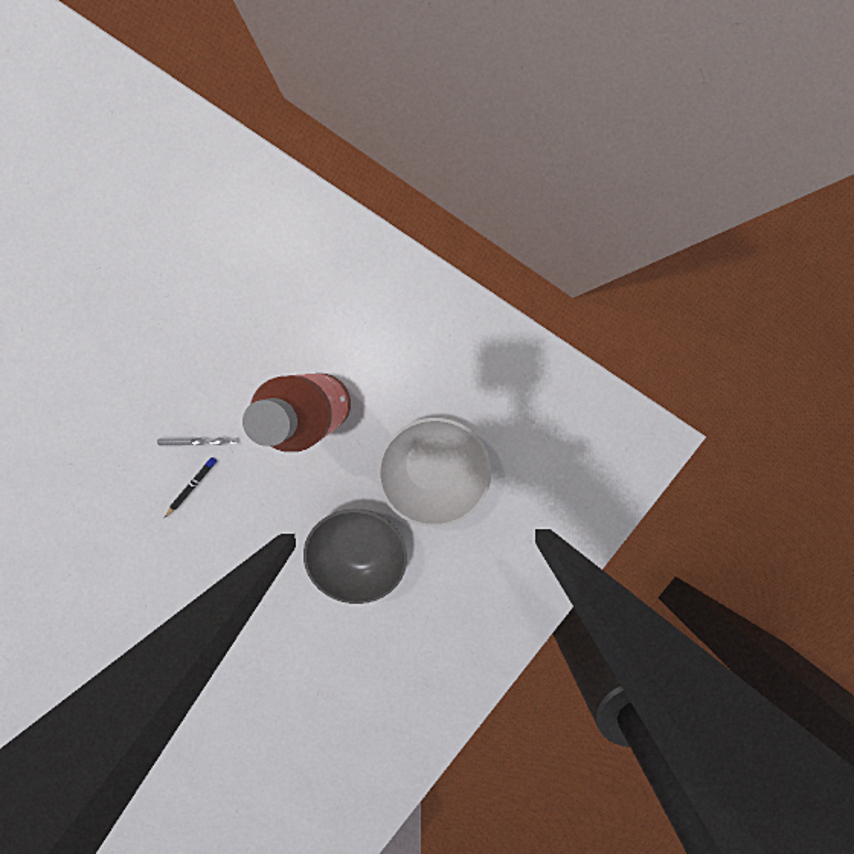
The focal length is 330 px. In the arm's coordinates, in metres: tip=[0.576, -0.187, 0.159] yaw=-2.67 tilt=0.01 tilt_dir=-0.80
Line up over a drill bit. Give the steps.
Drill bit: pixel (194, 441)
Where the gripper would land: (420, 431)
Offset right in the picture ≈ -0.222 m
Offset up in the picture ≈ -0.008 m
Picture right, in the arm's axes = (cos(yaw), sin(yaw)) = (cos(-2.67), sin(-2.67)) = (-0.891, -0.454)
Picture up, in the arm's axes = (-sin(yaw), cos(yaw)) = (0.454, -0.891)
Move = offset right × picture right + offset up × picture up = -0.222 × (-0.891, -0.454) + (-0.008) × (0.454, -0.891) = (0.194, 0.108) m
Goal = tip + move = (0.576, -0.187) + (0.194, 0.108) = (0.770, -0.079) m
Length of the move = √(0.194² + 0.108²) = 0.222 m
Already lined up (within 0.02 m)? 0.222 ≥ 0.02, so no
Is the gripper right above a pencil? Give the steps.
Pencil: pixel (191, 485)
Where the gripper would land: (420, 431)
Offset right in the picture ≈ -0.232 m
Offset up in the picture ≈ -0.054 m
Picture right, in the arm's axes = (cos(yaw), sin(yaw)) = (cos(-2.67), sin(-2.67)) = (-0.891, -0.454)
Picture up, in the arm's axes = (-sin(yaw), cos(yaw)) = (0.454, -0.891)
Move = offset right × picture right + offset up × picture up = -0.232 × (-0.891, -0.454) + (-0.054) × (0.454, -0.891) = (0.182, 0.153) m
Goal = tip + move = (0.576, -0.187) + (0.182, 0.153) = (0.758, -0.034) m
Length of the move = √(0.182² + 0.153²) = 0.238 m
Lined up (within 0.02 m)? 0.238 ≥ 0.02, so no
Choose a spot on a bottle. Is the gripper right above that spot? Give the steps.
Bottle: pixel (296, 410)
Where the gripper would land: (420, 431)
Offset right in the picture ≈ -0.082 m
Offset up in the picture ≈ 0.034 m
Picture right, in the arm's axes = (cos(yaw), sin(yaw)) = (cos(-2.67), sin(-2.67)) = (-0.891, -0.454)
Picture up, in the arm's axes = (-sin(yaw), cos(yaw)) = (0.454, -0.891)
Move = offset right × picture right + offset up × picture up = -0.082 × (-0.891, -0.454) + 0.034 × (0.454, -0.891) = (0.088, 0.007) m
Goal = tip + move = (0.576, -0.187) + (0.088, 0.007) = (0.664, -0.180) m
Length of the move = √(0.088² + 0.007²) = 0.088 m
Lined up (within 0.02 m)? 0.088 ≥ 0.02, so no
